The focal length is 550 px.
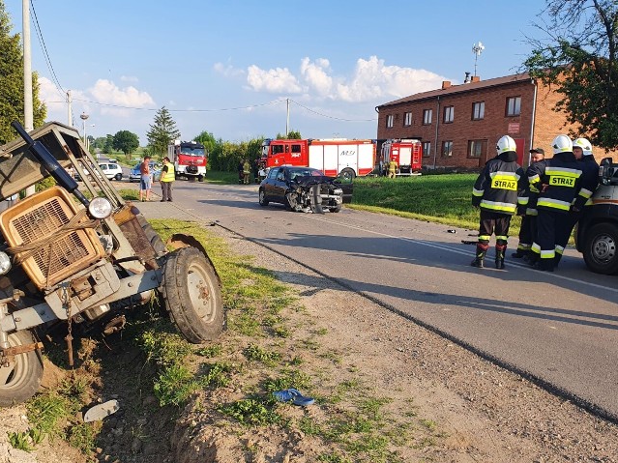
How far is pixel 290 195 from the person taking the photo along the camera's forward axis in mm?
18178

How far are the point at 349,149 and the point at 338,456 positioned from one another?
35887 millimetres

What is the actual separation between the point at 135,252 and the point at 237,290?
1.90m

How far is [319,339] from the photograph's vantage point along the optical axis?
5.21 meters

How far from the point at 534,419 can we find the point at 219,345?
8.69 feet

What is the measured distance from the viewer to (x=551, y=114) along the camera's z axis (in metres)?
35.3

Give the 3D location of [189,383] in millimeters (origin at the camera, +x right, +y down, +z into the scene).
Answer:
(-928, 1174, 4255)

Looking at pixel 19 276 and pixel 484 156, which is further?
pixel 484 156

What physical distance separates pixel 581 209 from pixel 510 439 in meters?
6.27

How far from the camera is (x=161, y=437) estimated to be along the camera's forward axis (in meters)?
4.00

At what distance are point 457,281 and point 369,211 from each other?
38.6 ft

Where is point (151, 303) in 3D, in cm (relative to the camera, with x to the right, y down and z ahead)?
(-165, 76, 576)

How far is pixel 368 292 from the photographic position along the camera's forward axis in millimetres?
7096

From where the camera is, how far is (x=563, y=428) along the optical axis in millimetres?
3544

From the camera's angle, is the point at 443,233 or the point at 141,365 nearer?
the point at 141,365

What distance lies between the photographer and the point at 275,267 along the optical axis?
868 centimetres

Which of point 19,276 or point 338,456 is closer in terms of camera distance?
point 338,456

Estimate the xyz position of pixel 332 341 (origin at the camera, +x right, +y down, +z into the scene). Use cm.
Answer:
(21, 103, 516)

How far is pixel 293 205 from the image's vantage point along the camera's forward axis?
18.1m

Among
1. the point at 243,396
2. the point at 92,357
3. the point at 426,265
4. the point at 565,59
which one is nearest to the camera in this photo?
the point at 243,396

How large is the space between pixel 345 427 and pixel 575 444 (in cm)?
137

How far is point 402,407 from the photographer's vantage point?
3.78 meters

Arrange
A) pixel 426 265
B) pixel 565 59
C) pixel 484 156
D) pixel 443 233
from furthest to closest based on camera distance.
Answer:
pixel 484 156
pixel 565 59
pixel 443 233
pixel 426 265
